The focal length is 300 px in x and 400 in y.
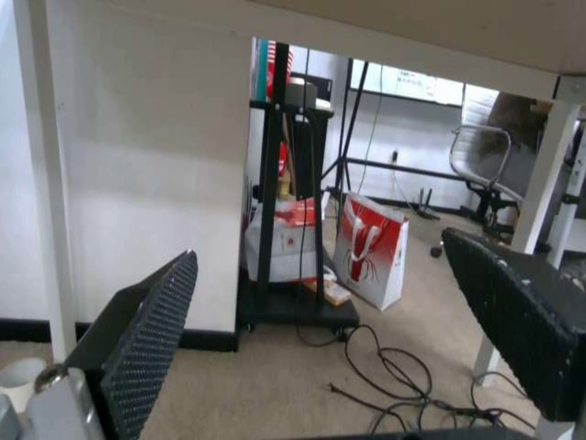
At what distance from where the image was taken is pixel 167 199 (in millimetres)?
772

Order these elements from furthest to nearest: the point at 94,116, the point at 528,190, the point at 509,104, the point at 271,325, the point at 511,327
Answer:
1. the point at 509,104
2. the point at 271,325
3. the point at 528,190
4. the point at 94,116
5. the point at 511,327

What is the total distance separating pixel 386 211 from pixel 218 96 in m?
0.77

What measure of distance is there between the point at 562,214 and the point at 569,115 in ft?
2.63

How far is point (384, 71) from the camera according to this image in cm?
247.0

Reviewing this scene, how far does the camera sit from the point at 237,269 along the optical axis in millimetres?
847

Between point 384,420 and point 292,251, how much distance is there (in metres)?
0.47

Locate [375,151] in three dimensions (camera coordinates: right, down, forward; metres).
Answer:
(0.824, -0.538, 2.910)

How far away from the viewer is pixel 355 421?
0.75 meters

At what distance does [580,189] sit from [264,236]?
1.36 m

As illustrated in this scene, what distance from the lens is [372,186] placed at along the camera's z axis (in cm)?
297.1

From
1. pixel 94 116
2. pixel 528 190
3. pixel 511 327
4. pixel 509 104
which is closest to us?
pixel 511 327

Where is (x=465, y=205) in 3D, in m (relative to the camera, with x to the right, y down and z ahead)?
(1.851, -0.161, 3.141)

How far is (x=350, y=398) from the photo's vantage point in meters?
0.81

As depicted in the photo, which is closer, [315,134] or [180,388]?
[180,388]

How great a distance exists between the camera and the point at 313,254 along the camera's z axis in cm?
102.1

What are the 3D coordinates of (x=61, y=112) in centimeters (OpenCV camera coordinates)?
(-54.6, -20.2, 69.8)

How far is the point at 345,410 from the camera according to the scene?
2.538 ft

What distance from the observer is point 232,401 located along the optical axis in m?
0.75

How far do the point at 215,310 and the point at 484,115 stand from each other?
1.86 metres

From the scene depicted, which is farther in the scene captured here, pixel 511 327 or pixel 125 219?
pixel 125 219

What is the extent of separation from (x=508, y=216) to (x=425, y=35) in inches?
69.11

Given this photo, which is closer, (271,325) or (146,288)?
(146,288)
